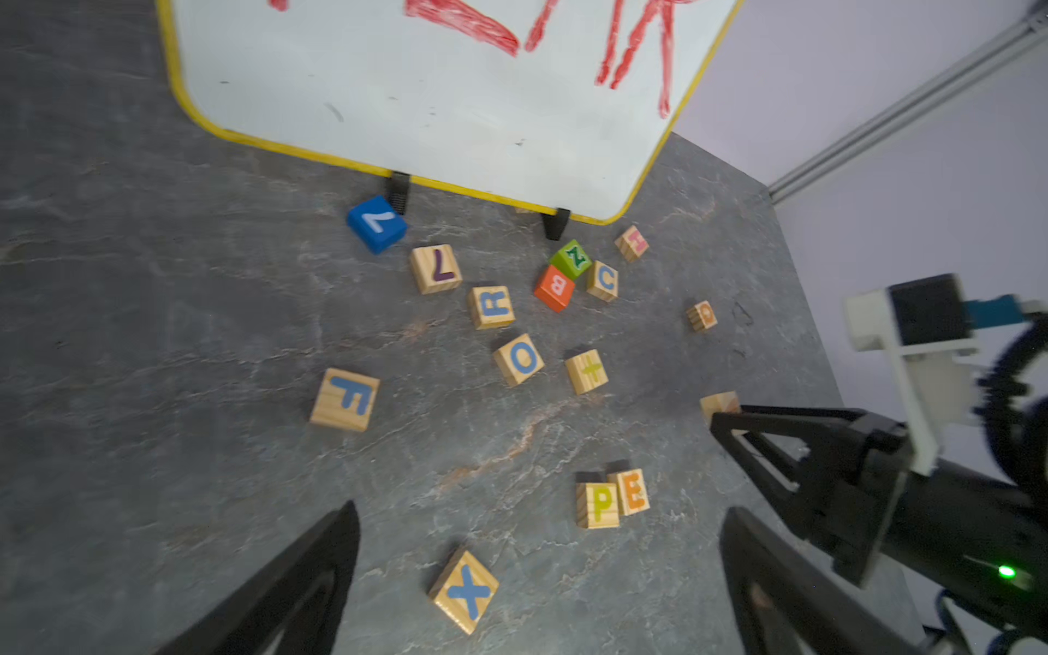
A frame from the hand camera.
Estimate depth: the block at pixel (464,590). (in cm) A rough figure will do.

Roughly 22 centimetres.

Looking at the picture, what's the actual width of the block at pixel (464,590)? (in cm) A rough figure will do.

3 centimetres

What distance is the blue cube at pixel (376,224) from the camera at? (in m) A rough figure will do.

0.27 metres from the camera.

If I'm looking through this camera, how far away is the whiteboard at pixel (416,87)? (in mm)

That's 252 millimetres.

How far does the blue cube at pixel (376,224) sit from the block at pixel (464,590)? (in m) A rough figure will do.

Looks like 0.23 metres.

